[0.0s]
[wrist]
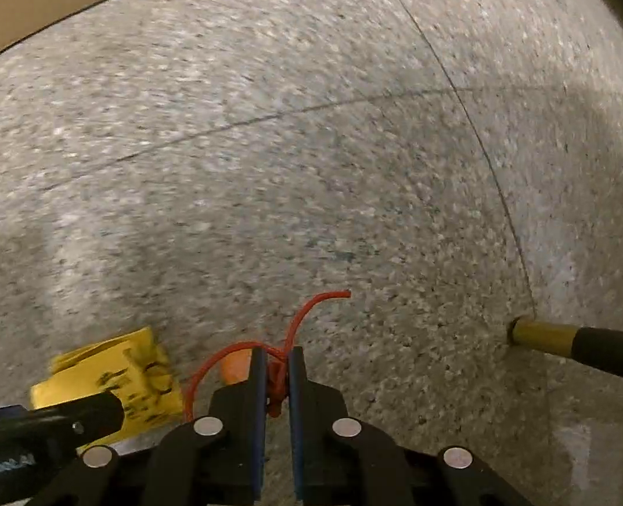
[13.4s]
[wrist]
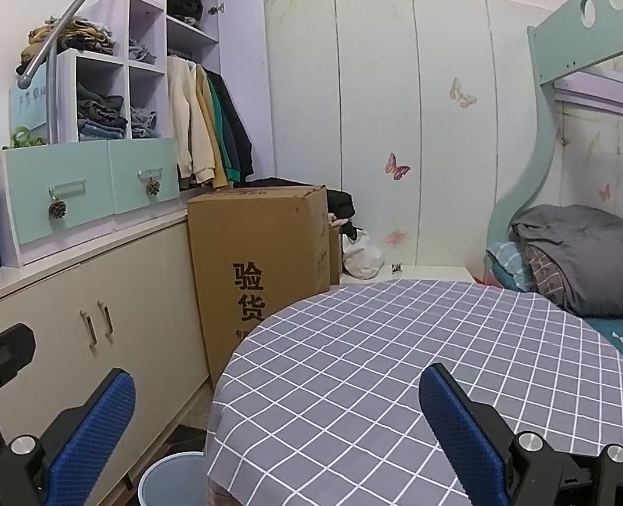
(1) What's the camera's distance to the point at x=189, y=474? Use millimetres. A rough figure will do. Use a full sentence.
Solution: The point at x=189, y=474 lies at roughly 775mm from the camera.
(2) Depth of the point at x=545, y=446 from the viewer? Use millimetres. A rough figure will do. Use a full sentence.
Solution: The camera is separated from the point at x=545, y=446 by 63mm.
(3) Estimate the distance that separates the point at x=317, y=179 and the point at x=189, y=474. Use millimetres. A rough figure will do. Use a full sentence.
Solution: The direct distance between the point at x=317, y=179 and the point at x=189, y=474 works out to 1454mm.
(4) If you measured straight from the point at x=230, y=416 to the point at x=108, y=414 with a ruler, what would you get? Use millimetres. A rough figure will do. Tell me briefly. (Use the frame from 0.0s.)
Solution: Straight-line distance, the point at x=230, y=416 to the point at x=108, y=414: 69mm.
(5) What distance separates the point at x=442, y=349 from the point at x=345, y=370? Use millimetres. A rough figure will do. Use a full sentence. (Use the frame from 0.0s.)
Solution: The actual distance between the point at x=442, y=349 and the point at x=345, y=370 is close to 71mm.
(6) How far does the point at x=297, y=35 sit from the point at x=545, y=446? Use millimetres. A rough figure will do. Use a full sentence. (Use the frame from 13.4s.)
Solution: The Euclidean distance from the point at x=545, y=446 to the point at x=297, y=35 measures 1945mm.
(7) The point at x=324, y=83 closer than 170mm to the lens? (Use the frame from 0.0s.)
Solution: nope
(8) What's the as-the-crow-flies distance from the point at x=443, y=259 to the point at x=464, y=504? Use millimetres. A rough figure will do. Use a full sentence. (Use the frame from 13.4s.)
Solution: The 3D distance between the point at x=443, y=259 and the point at x=464, y=504 comes to 1682mm.
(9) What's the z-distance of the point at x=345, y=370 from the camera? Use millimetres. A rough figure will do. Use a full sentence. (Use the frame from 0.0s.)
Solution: From the lens, the point at x=345, y=370 is about 226mm away.
